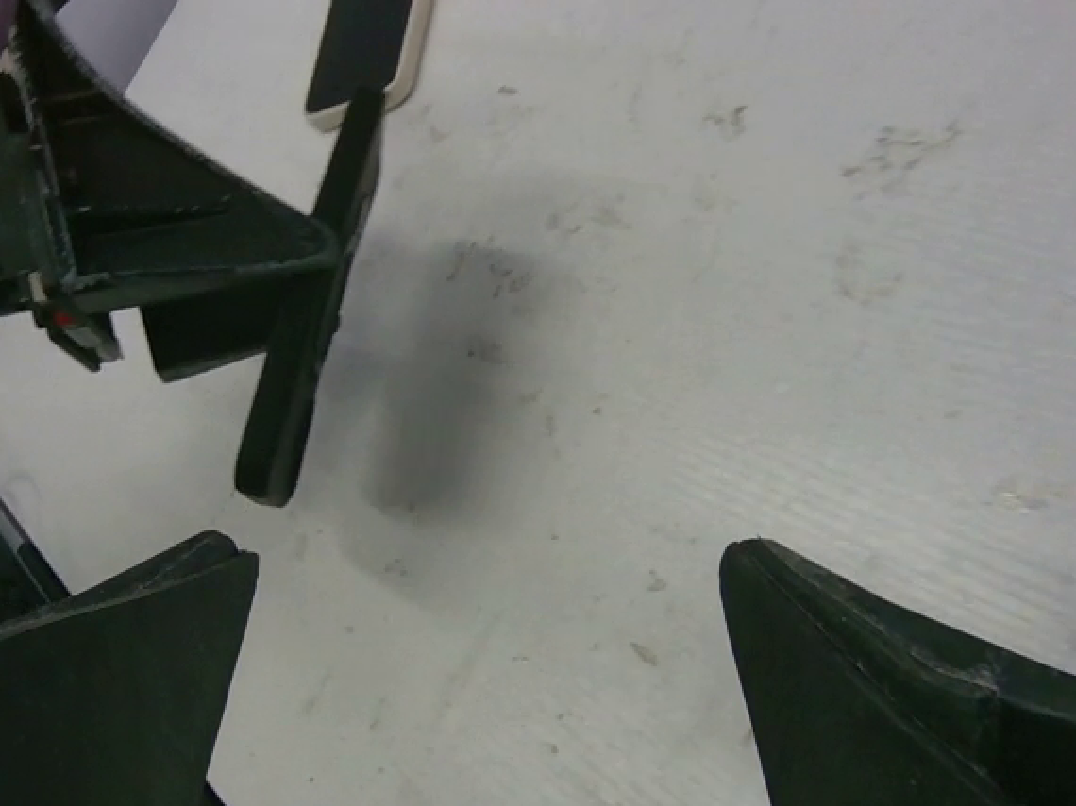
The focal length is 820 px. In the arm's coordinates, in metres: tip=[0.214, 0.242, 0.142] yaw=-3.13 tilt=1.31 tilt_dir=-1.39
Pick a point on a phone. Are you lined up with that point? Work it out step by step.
Phone: pixel (380, 61)
Where the gripper would land if lowered straight down: (727, 651)
Offset right in the picture ≈ -0.149 m
Offset up in the picture ≈ 0.325 m
Picture right, in the arm's axes = (cos(yaw), sin(yaw)) = (cos(-3.13), sin(-3.13)) = (-1.000, -0.012)
Picture up, in the arm's axes = (-sin(yaw), cos(yaw)) = (0.012, -1.000)
Move = offset right × picture right + offset up × picture up = -0.149 × (-1.000, -0.012) + 0.325 × (0.012, -1.000) = (0.153, -0.323) m
Target = tip + move = (0.214, 0.242) + (0.153, -0.323) = (0.367, -0.081) m
Distance to move = √(0.153² + (-0.323)²) = 0.357 m
Lined up (within 0.02 m)? 0.357 ≥ 0.02, so no
